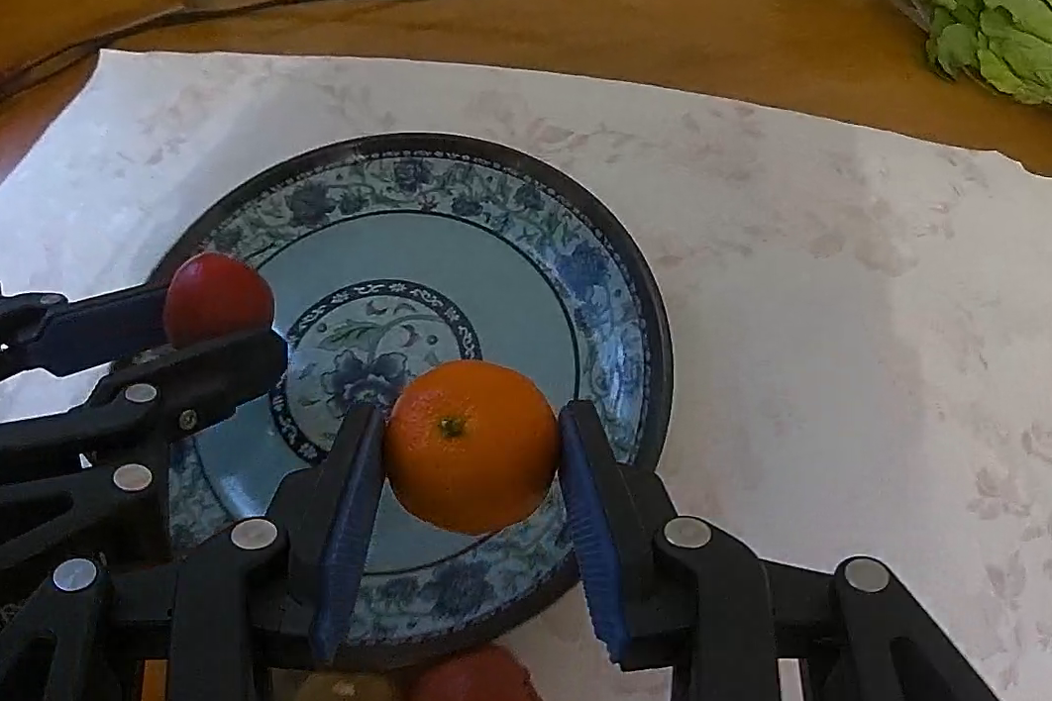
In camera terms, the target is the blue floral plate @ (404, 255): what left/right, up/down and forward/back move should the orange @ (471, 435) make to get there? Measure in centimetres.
left by 2.3, up by 3.4, forward by 9.9
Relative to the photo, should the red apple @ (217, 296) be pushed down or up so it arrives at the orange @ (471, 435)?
down
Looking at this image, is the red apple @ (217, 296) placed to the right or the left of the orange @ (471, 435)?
left
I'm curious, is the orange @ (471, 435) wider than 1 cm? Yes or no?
Yes.
